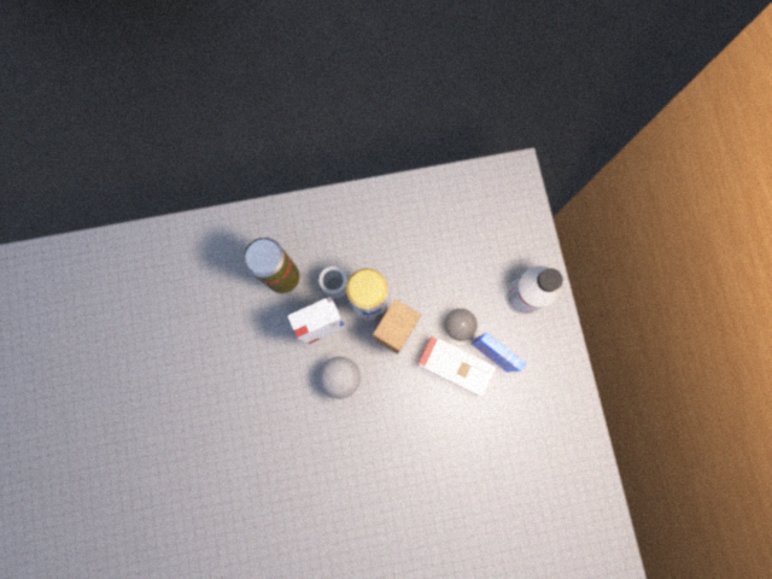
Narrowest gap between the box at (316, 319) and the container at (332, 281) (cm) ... 1.5 cm
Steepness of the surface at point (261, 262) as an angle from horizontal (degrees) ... 0 degrees
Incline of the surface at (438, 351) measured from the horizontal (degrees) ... 0 degrees
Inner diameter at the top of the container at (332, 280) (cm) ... 3.0 cm
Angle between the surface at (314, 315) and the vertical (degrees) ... 90 degrees
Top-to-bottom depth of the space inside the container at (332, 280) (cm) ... 4.9 cm
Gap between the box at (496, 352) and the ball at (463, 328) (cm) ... 0.6 cm
